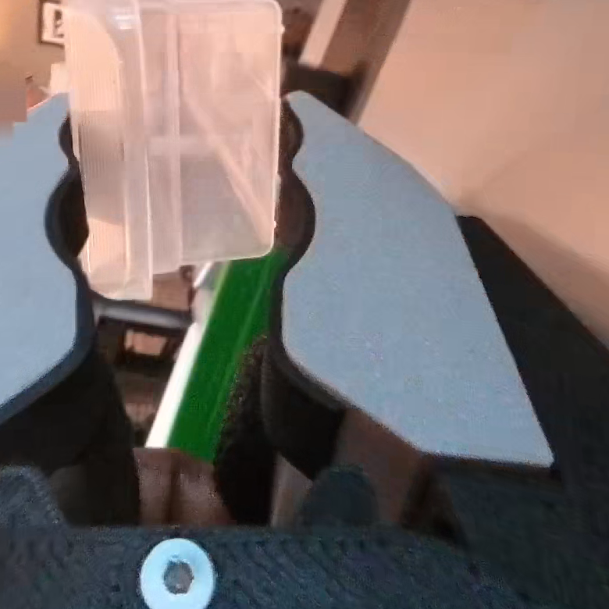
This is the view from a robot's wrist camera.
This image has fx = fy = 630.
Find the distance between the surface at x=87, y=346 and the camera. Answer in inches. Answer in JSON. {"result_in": 2.9}
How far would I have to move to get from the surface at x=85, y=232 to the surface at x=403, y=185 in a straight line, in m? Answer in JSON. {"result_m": 0.053}
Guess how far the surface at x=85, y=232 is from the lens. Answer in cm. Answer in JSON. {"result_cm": 10.2}
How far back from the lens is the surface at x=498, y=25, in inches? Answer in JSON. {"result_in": 14.0}
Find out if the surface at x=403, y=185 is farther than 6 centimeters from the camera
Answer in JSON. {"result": true}
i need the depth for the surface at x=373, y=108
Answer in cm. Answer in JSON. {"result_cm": 48.0}
